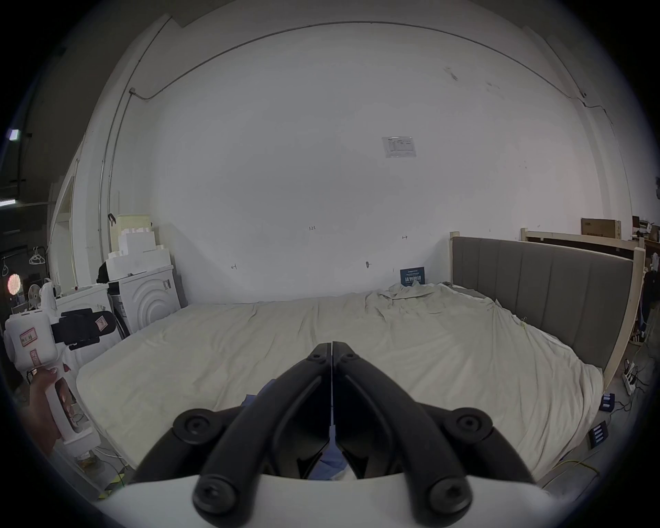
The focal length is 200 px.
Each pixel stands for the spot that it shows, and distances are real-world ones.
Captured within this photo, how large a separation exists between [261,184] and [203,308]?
3.239ft

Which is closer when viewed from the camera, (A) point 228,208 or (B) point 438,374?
(B) point 438,374

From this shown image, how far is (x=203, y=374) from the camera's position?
1.623 feet

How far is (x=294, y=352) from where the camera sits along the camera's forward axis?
0.634 m

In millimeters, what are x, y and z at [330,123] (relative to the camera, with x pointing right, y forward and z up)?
(1, 1158, 1000)

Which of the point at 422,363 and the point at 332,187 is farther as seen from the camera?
the point at 332,187

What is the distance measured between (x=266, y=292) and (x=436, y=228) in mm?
1295

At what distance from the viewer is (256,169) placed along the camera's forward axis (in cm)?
125.1

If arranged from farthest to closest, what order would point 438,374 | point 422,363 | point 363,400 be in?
1. point 422,363
2. point 438,374
3. point 363,400

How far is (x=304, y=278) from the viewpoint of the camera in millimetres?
1335

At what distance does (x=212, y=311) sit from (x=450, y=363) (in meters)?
1.316

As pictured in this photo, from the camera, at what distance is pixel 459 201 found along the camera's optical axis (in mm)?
1165

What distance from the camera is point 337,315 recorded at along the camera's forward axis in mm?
930

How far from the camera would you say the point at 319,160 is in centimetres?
120.9

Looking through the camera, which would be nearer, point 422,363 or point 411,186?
point 422,363

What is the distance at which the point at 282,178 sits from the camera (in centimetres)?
124.9

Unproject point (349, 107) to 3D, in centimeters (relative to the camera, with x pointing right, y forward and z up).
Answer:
(14.2, 112.3, 114.8)

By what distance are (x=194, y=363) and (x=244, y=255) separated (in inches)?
36.08

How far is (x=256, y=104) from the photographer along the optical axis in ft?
3.808

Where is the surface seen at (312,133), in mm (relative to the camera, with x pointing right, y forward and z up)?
(-120, 1180, 920)

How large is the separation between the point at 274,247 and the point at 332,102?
3.859 feet

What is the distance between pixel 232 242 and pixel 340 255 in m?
0.813

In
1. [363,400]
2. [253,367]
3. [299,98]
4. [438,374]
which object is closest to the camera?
[363,400]
